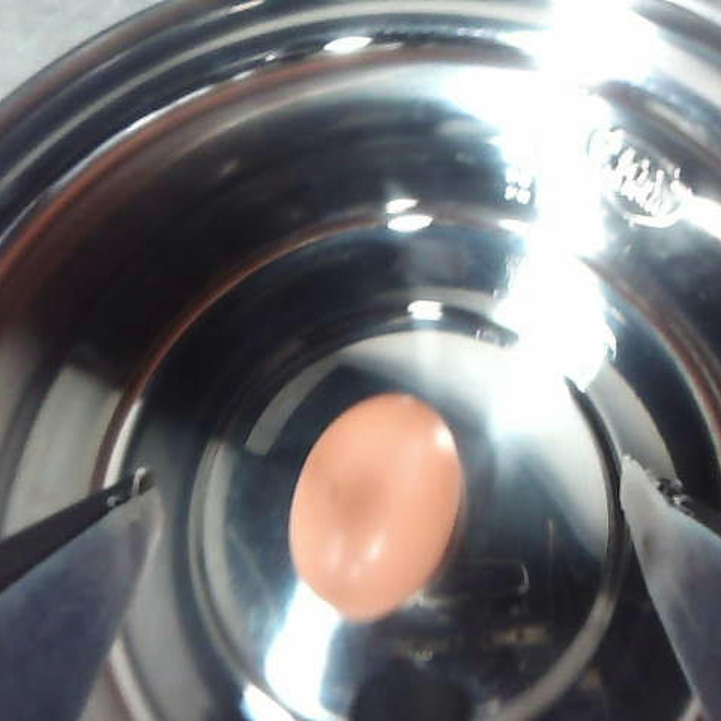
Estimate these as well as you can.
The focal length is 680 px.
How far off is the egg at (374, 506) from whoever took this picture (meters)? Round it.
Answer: 0.17 m
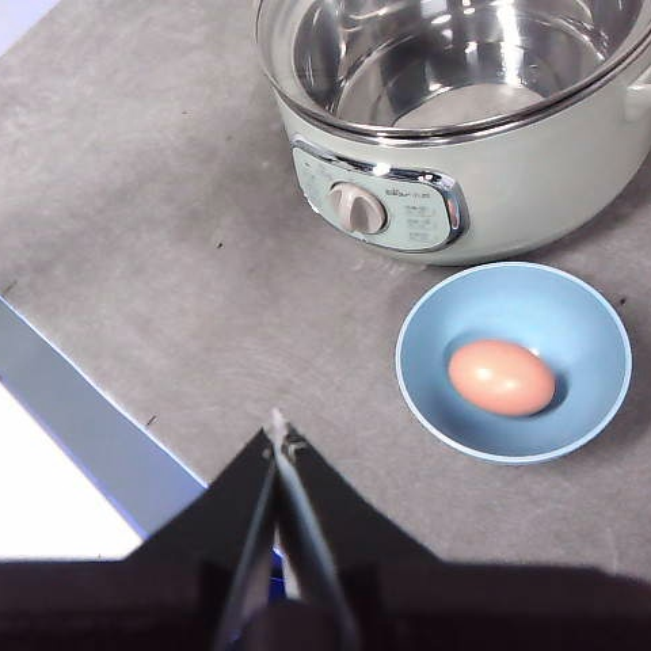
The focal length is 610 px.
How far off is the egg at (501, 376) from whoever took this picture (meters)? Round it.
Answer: 0.35 m
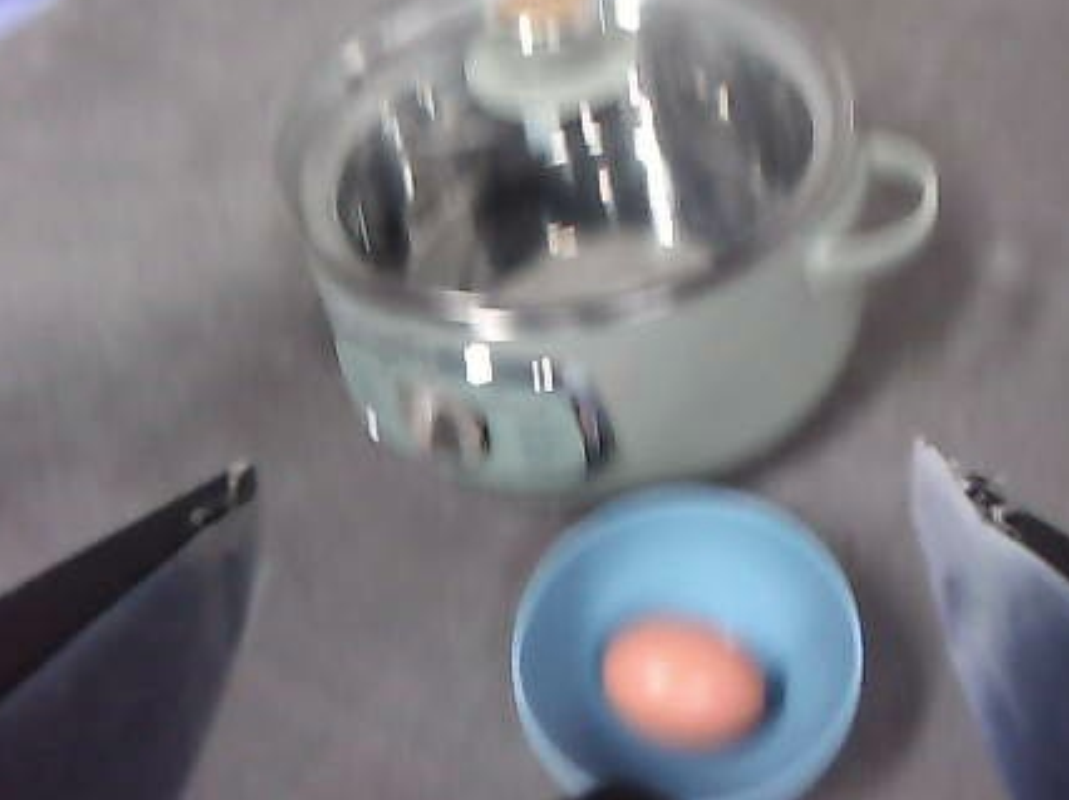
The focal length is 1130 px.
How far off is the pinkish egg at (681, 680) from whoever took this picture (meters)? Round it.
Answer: 0.40 m
